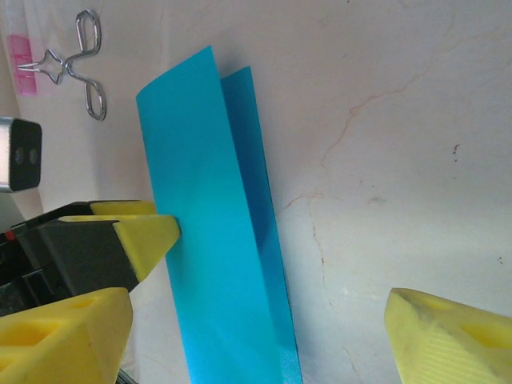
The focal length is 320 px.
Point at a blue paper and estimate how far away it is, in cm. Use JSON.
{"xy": [225, 263], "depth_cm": 17.9}
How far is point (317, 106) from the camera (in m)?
0.148
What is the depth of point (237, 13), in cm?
17.3
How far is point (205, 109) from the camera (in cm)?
17.3
